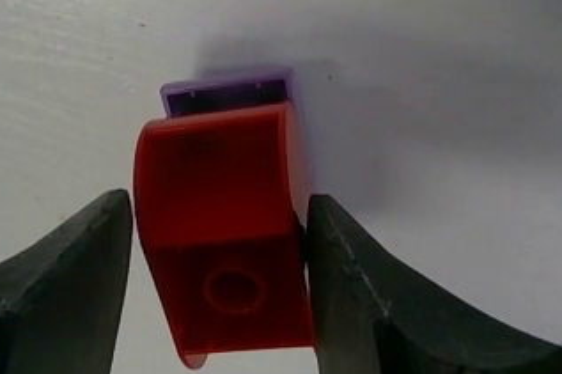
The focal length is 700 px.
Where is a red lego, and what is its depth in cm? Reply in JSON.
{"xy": [220, 250], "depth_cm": 13.8}
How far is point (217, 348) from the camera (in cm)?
14.9
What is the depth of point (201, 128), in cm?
14.2
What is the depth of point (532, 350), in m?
0.068
